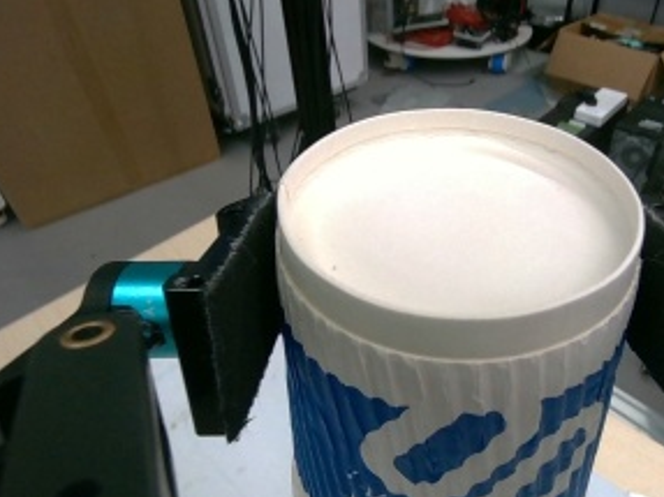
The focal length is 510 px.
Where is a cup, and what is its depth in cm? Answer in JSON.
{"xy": [461, 236], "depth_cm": 8.2}
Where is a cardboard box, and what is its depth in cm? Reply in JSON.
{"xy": [591, 63], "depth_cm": 228.6}
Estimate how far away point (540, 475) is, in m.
0.081
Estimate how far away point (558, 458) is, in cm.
8.2
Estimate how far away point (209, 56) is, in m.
1.894
